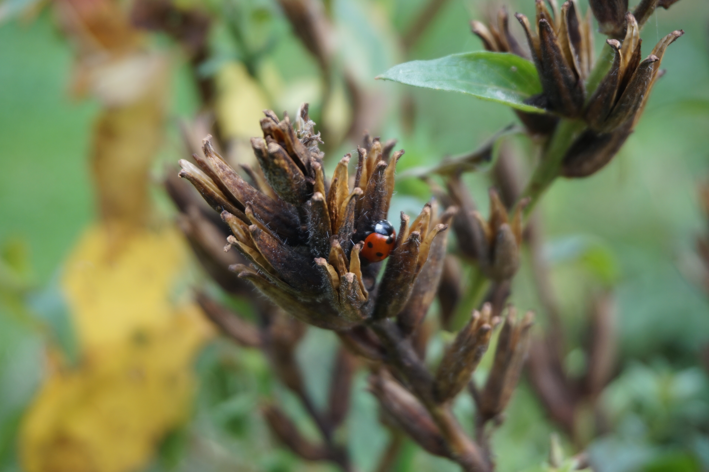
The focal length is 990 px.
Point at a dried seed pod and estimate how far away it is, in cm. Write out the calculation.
Location: (316, 226)
Edges: (205, 140), (425, 296)
Size in the image = sqrt((425 - 205)^2 + (296 - 140)^2) = 270 px
True size ≈ 4.1 cm
Distance from the camera = focal length * true size / size in the image = 990 * 4.1 / 270 = 15.0 cm
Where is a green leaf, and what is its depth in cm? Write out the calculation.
Location: (474, 77)
Edges: (378, 77), (541, 85)
Size in the image = sqrt((541 - 378)^2 + (85 - 77)^2) = 163 px
True size ≈ 2.7 cm
Distance from the camera = focal length * true size / size in the image = 990 * 2.7 / 163 = 16.4 cm
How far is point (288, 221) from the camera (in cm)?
15.4
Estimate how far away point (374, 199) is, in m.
0.154
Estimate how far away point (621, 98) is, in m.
0.158
